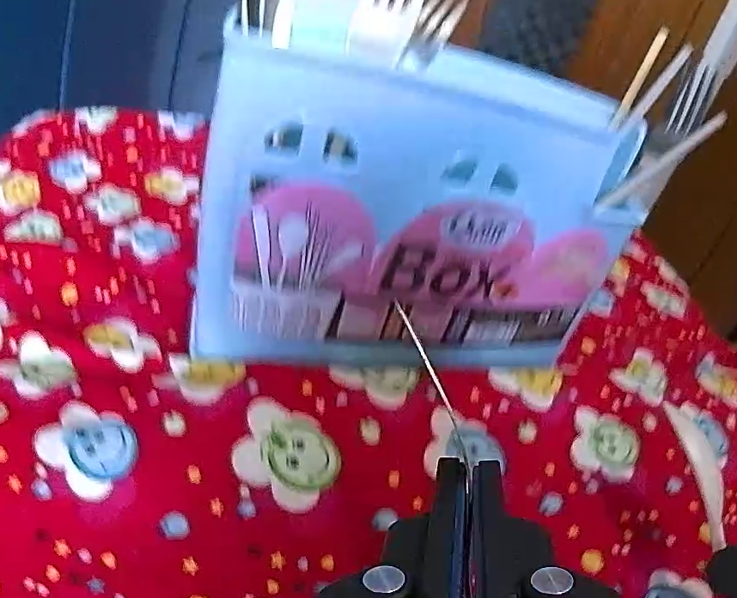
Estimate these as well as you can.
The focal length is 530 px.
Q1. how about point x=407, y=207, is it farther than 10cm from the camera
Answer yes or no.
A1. yes

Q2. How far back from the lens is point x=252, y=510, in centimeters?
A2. 16.9cm or so.

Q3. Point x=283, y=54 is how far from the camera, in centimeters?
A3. 14.8cm, roughly.

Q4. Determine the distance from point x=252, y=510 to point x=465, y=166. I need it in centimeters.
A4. About 13.8cm.

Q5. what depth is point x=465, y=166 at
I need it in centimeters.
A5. Approximately 17.7cm.

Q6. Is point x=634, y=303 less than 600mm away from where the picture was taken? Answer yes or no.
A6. yes

